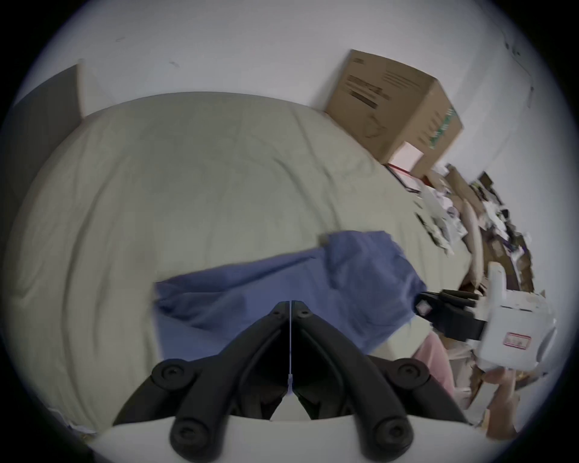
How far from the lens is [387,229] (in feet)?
1.238

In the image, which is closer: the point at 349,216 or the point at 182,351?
the point at 182,351

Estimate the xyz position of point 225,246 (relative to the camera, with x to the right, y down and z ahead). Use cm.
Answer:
(-8.7, 2.0, 22.3)

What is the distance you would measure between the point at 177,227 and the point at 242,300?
0.138 m

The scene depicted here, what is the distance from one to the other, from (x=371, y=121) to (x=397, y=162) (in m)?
0.242

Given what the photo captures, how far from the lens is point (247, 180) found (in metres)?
0.309

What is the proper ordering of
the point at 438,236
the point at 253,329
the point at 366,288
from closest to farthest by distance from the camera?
the point at 253,329
the point at 366,288
the point at 438,236

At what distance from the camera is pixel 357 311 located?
22.2 cm

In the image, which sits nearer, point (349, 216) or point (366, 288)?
point (366, 288)

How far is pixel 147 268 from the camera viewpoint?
16.7cm

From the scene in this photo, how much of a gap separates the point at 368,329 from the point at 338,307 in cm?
6.1

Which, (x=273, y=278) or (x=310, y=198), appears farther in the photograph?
(x=310, y=198)

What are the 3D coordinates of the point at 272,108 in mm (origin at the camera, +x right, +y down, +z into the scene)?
(-76, -552, 633)

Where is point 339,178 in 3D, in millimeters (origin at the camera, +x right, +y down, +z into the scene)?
(130, -142, 426)

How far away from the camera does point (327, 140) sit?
578 mm

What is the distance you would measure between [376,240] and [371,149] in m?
0.598

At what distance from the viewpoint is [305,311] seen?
0.090m

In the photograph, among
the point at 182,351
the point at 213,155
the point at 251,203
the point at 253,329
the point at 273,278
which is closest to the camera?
the point at 253,329

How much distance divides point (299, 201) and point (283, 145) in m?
0.221

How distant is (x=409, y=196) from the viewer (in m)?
0.576

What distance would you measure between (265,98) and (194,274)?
941 mm

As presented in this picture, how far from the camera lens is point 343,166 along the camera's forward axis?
18.91 inches

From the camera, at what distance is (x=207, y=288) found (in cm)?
18.0
